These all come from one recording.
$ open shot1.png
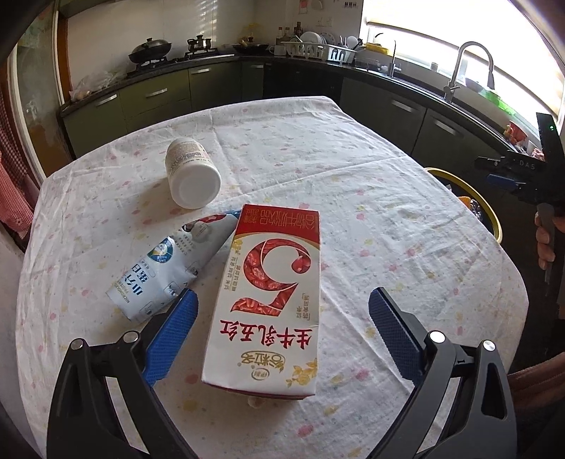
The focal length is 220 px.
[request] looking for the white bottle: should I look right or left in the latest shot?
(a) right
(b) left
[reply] (b) left
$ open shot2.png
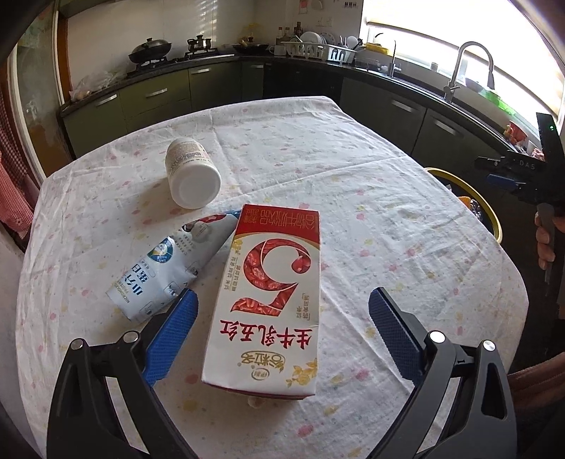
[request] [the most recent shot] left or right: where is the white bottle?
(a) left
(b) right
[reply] (a) left
